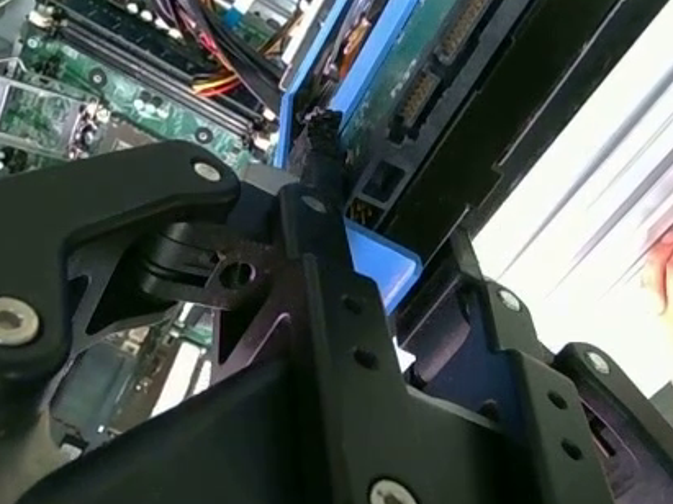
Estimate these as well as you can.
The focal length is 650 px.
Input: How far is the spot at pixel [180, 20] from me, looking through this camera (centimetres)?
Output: 33.4 cm
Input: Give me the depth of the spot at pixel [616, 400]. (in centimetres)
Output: 10.8 cm
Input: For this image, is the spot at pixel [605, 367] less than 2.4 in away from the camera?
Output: No
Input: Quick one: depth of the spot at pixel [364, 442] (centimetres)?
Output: 6.9 cm
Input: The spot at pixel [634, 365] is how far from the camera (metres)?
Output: 0.519 m
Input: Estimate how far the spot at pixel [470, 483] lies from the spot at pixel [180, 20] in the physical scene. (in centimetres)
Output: 31.0 cm
